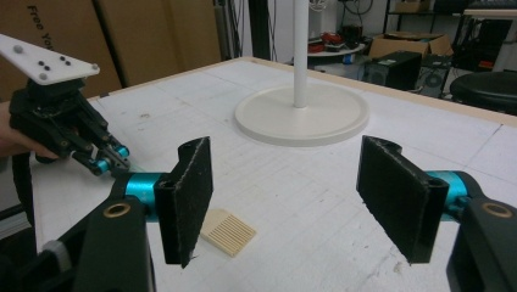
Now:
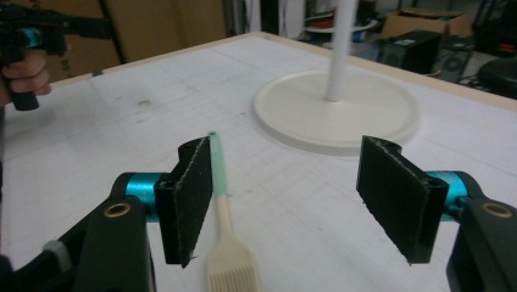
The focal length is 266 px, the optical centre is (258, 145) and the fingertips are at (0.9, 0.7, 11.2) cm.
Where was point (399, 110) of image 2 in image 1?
[351, 111]
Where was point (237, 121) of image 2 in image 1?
[220, 125]
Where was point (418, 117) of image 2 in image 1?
[366, 116]
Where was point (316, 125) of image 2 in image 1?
[283, 125]
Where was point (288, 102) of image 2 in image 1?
[263, 110]
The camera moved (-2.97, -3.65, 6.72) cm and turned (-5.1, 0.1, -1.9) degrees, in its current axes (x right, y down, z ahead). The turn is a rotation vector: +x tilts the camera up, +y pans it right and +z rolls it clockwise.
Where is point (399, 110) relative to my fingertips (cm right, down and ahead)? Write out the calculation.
Same point in image 1: (351, 111)
Lens distortion: small
With the camera's turn undone = (351, 111) rotated by (5.1, -0.1, 1.9) degrees = (353, 90)
Shift in x = 353 − 399 = -46 px
Pixels from centre = 353 − 258 = 95 px
Depth = (focal length × move right − pixels from centre × move ahead) ÷ shift = (266 × (-2.97) − 95 × 6.72) ÷ (-46) = (-790.02 − 638.4) ÷ (-46) = -1428.42 ÷ (-46) = 31.1 cm
Right of the camera = (x − centre x) × depth ÷ focal length = (399 − 258) × 31.1 ÷ 266 = 16.5 cm
Down from the camera = (y − centre y) × depth ÷ focal length = (110 − 145) × 31.1 ÷ 266 = -4.1 cm
From the fingertips = (right, down, depth) − fingertips = (16.5, -4.1, 31.1) − (0.9, 0.7, 11.2) = (15.6, -4.8, 19.9) cm
Would the fingertips close on that exact spot? no
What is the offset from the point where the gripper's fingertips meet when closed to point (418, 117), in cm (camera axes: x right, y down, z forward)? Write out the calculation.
Same point in image 1: (366, 116)
Lens distortion: small
With the camera's turn undone = (366, 116) rotated by (5.1, -0.1, 1.9) degrees = (368, 95)
Shift in x = 368 − 418 = -50 px
Pixels from centre = 368 − 258 = 110 px
Depth = (focal length × move right − pixels from centre × move ahead) ÷ shift = (266 × (-2.97) − 110 × 6.72) ÷ (-50) = (-790.02 − 739.2) ÷ (-50) = -1529.22 ÷ (-50) = 30.6 cm
Right of the camera ≈ 18.6 cm
Down from the camera ≈ -3.3 cm
From the fingertips = (right, down, depth) − fingertips = (18.6, -3.3, 30.6) − (0.9, 0.7, 11.2) = (17.7, -4.0, 19.4) cm
Would the fingertips close on that exact spot? no
